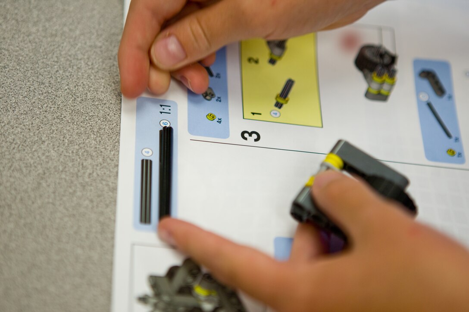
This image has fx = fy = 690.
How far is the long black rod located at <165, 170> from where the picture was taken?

35.3 centimetres

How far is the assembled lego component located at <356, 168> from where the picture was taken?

34.3 centimetres

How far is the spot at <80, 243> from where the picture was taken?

33.0 centimetres

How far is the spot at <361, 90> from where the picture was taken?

41.8 centimetres

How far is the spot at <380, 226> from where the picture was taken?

30.0 centimetres

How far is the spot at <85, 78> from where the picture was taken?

38.6 centimetres

